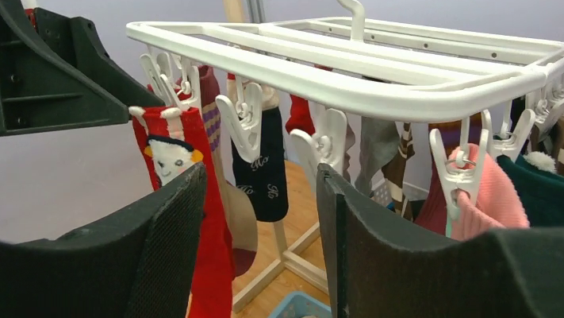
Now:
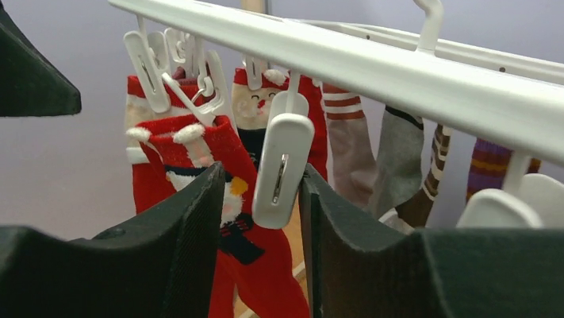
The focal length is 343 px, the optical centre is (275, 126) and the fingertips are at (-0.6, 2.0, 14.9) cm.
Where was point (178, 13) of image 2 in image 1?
[175, 45]
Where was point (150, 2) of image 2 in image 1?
[155, 37]
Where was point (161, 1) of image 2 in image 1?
[163, 36]
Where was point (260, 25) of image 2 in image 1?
[230, 55]
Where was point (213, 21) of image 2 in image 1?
[200, 51]
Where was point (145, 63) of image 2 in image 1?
[154, 74]
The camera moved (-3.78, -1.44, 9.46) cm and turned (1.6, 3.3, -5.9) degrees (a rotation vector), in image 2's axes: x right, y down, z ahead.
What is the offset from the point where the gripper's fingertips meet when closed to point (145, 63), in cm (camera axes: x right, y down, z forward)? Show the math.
In image 1: (154, 74)
Lens distortion: small
With the camera's turn undone = (154, 74) rotated by (-1.6, -3.3, 5.9) degrees = (138, 69)
Shift in x = 138 − 145 = -7 px, too small to triangulate
Depth ≈ 21.8 cm
Right of the camera ≈ -8.4 cm
Down from the camera ≈ -4.1 cm
Offset = (right, down, depth) − fingertips = (-8.4, -4.1, 21.8) − (-0.6, 2.0, 14.9) = (-7.8, -6.1, 6.9) cm
Between the fingers? no
